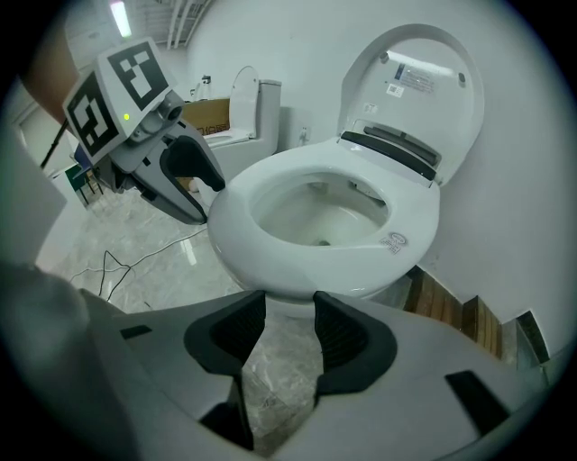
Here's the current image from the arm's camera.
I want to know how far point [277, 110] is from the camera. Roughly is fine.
Approximately 650 mm.
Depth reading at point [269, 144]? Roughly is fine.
Approximately 761 mm.
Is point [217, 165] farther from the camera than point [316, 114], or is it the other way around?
That's point [316, 114].
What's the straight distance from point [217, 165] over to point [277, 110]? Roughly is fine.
Close to 760 mm.
